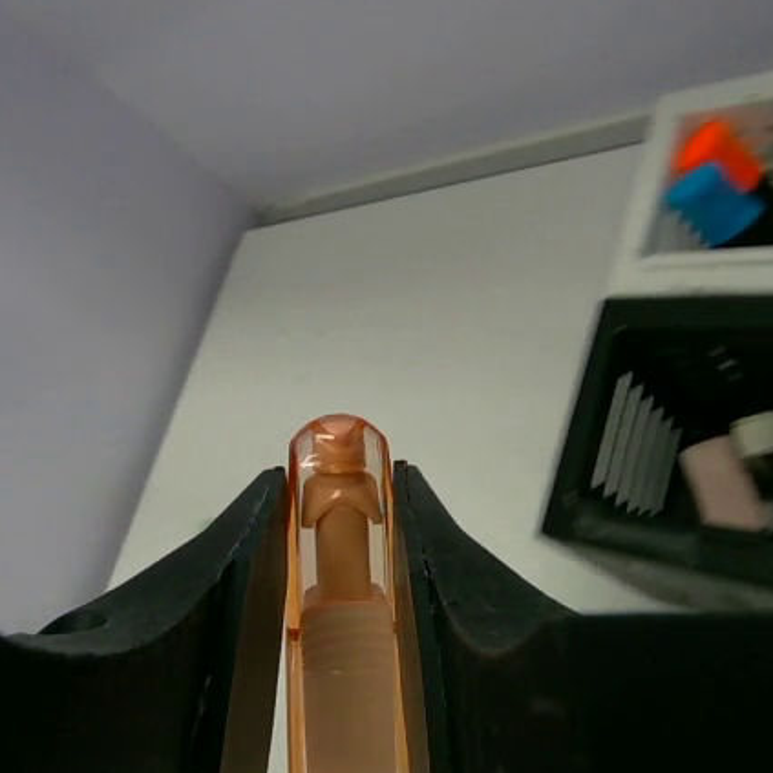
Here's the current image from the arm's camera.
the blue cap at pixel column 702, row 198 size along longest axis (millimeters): 35
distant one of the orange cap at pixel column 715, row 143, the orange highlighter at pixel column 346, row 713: orange cap
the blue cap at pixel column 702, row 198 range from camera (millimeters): 310
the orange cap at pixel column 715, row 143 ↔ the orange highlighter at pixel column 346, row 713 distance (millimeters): 287
